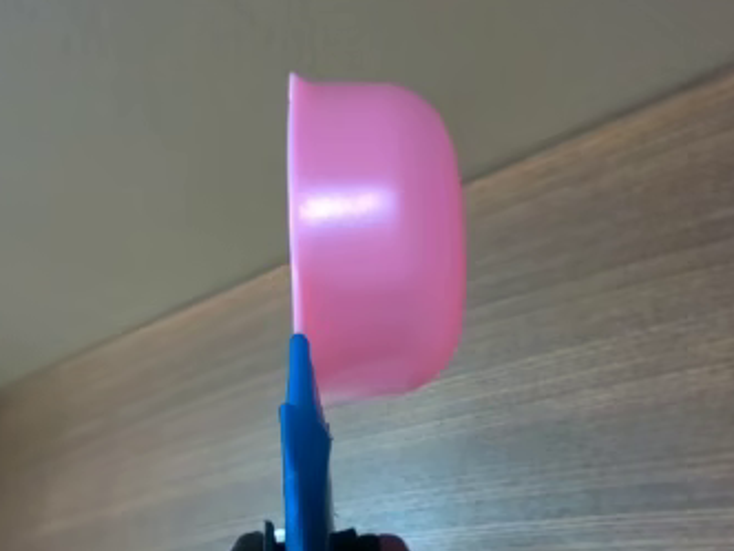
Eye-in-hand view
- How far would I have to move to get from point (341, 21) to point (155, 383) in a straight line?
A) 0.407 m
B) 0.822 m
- A)
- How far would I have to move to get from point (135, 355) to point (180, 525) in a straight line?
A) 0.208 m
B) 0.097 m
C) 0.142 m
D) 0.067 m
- A)
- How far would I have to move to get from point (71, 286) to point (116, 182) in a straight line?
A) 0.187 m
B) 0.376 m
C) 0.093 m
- A)
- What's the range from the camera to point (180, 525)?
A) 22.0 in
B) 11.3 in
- A)
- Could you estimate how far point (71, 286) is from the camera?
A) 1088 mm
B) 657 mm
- B)
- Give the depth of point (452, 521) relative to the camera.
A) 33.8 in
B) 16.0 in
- B)
